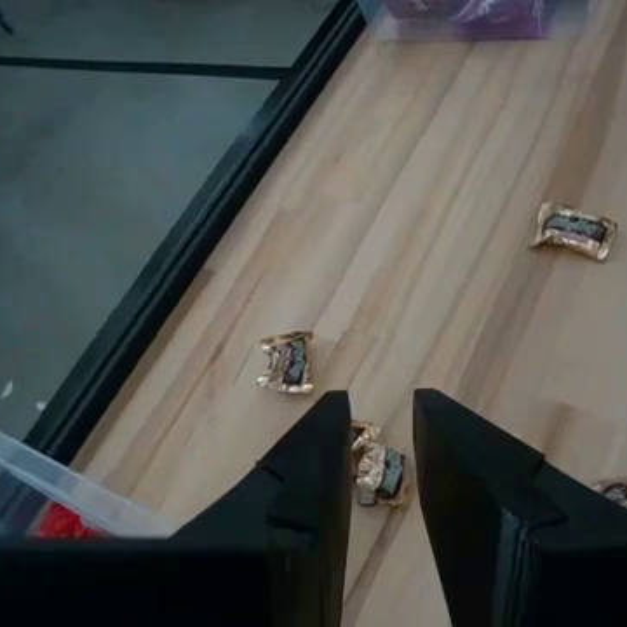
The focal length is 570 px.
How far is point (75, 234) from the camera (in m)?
2.112
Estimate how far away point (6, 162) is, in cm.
258.2
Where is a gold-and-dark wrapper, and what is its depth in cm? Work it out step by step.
Location: (286, 377)
Edge pixels: (284, 335), (284, 392)
Apparent size = 392 − 335 = 57 px
Actual size ≈ 4.0 cm
Depth = focal length × actual size / apparent size = 570 × 4.0 / 57 = 40.0 cm
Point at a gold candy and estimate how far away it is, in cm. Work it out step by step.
Location: (572, 229)
Edge pixels: (537, 222), (613, 239)
Apparent size = √((613 − 537)² + (239 − 222)²) = 78 px
Actual size ≈ 4.9 cm
Depth = focal length × actual size / apparent size = 570 × 4.9 / 78 = 35.8 cm
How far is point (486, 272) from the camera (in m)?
0.391
